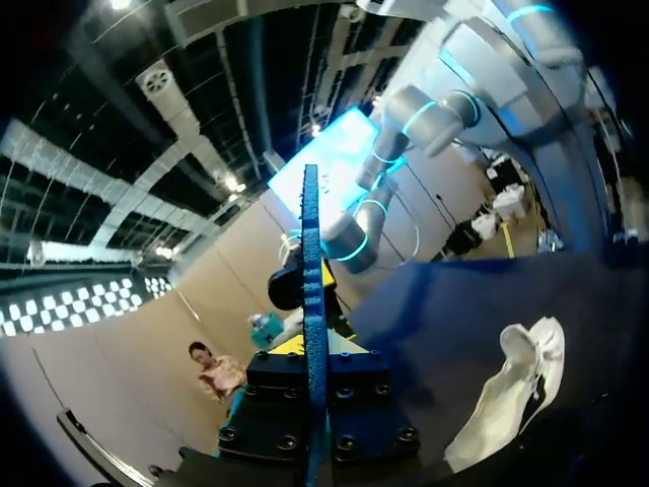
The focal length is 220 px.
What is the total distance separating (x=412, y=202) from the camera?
2300 millimetres

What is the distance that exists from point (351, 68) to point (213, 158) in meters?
4.549

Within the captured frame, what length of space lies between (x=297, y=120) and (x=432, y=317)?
6.199m

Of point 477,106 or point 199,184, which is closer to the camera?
point 477,106

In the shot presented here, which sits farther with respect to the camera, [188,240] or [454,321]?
[188,240]

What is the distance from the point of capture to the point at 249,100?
12.192ft

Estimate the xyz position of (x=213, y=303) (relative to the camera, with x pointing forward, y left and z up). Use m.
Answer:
(2.347, 1.344, -0.681)

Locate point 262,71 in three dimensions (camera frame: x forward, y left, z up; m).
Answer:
(3.089, 1.211, 3.558)

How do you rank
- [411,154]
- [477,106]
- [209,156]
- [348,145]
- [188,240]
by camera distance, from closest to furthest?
[477,106], [348,145], [411,154], [209,156], [188,240]

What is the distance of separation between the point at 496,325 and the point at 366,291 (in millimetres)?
2017

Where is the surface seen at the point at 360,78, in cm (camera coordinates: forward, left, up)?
(473.4, -110.9, 495.1)

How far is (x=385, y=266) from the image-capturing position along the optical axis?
2315 millimetres

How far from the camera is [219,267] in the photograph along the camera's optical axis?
2.324 meters

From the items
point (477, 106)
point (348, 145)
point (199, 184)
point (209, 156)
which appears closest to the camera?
point (477, 106)

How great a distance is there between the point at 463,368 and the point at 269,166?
21.505 ft

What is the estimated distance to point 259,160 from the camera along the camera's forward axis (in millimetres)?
5839

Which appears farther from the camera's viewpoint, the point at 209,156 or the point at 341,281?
the point at 209,156

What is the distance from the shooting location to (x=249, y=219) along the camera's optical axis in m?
2.281

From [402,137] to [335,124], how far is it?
1.308m

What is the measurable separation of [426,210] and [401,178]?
0.488 meters

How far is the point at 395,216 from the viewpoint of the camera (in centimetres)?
229.0

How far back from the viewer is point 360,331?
797mm

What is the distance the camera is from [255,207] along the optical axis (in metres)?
2.270
